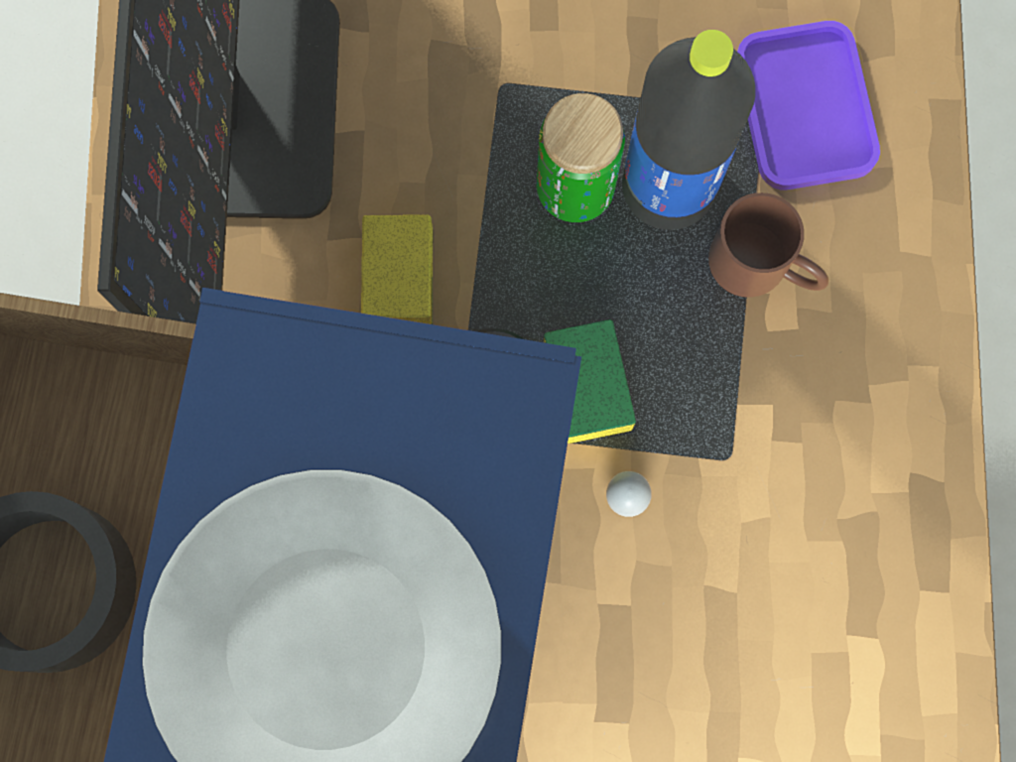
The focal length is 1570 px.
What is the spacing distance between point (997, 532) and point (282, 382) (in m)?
1.59

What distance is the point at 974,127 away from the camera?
90.19 inches

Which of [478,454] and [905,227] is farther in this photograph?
[905,227]

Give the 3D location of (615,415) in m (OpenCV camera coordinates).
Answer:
(0.094, 0.030, 1.376)

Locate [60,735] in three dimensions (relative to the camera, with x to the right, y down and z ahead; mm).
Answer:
(-253, 201, 887)

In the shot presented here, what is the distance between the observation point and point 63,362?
3.051ft

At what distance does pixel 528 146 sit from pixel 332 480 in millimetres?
742

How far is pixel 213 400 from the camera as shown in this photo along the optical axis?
80.8cm

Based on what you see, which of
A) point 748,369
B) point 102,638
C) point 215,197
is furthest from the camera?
point 748,369

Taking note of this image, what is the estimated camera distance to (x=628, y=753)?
135.7 cm

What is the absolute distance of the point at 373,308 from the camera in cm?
139.4

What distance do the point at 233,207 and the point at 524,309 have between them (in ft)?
0.93

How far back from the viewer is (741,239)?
4.734 feet

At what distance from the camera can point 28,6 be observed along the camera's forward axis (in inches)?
91.55

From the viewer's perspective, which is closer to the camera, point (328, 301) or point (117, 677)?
point (117, 677)

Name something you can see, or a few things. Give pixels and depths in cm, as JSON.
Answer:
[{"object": "plate", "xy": [321, 629], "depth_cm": 78.1}, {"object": "ball", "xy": [628, 493], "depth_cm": 136.1}]

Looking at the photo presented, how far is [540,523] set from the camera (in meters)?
0.80

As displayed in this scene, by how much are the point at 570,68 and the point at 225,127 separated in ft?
1.11
